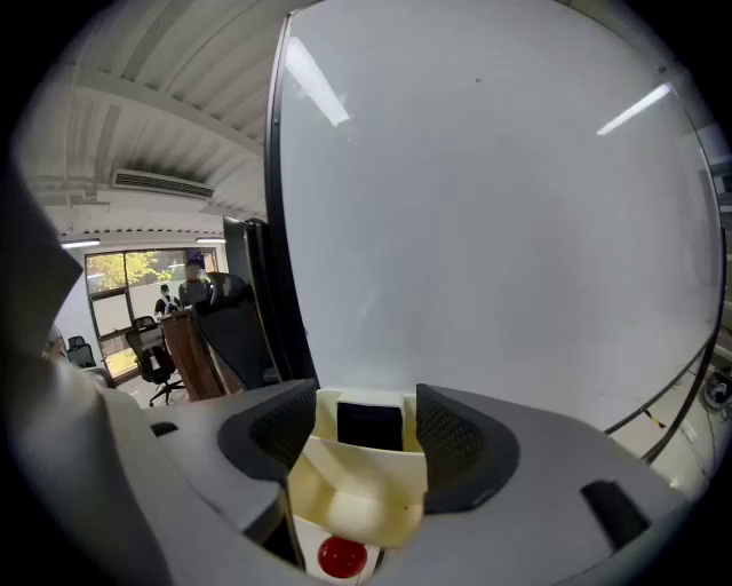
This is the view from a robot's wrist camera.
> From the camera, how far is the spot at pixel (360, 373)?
about 14 centimeters
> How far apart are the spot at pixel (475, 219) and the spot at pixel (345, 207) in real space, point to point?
about 9 centimeters
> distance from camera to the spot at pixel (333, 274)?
about 13 centimeters
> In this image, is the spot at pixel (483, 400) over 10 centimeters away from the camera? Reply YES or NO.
NO
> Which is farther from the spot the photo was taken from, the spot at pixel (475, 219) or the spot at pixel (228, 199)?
the spot at pixel (228, 199)
